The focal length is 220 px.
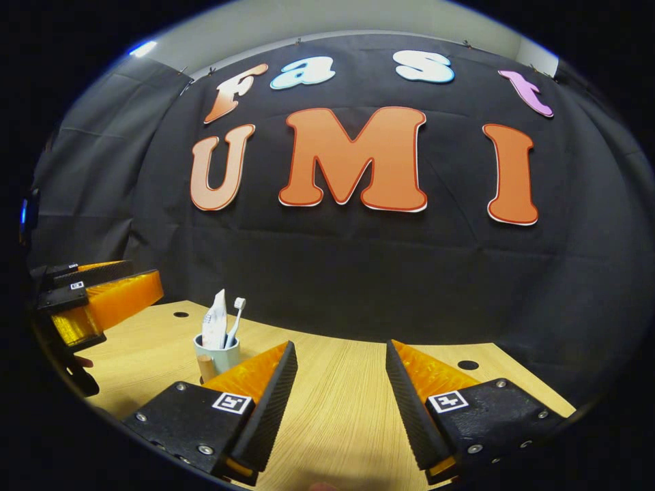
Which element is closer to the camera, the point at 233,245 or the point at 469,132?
the point at 469,132

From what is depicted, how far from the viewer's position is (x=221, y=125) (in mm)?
570

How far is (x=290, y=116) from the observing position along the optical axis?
498mm

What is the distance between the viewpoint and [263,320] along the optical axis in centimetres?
62.3

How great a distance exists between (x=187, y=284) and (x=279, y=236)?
485 millimetres

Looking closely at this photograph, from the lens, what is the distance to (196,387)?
0.215 ft

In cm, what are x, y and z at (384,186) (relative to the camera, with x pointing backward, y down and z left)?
(-46.0, -14.9, -12.5)

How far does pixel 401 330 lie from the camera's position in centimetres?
50.6

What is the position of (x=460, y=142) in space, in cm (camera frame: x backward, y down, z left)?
(-38.9, -27.6, -30.4)

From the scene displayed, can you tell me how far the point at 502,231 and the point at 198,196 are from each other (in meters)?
0.880

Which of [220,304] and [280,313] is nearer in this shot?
[220,304]

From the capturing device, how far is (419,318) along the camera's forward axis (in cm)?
48.5

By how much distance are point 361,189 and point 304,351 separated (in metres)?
0.447

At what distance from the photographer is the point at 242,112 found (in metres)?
0.543

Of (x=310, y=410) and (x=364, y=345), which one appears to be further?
(x=364, y=345)

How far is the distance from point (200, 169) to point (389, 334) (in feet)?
2.695

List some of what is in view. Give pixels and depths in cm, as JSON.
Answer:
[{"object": "desktop", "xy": [343, 410], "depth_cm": 23.8}, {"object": "cup", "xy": [217, 354], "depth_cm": 24.6}, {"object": "toothpaste", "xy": [215, 325], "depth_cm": 28.7}]

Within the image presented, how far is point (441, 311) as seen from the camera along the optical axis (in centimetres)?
46.5
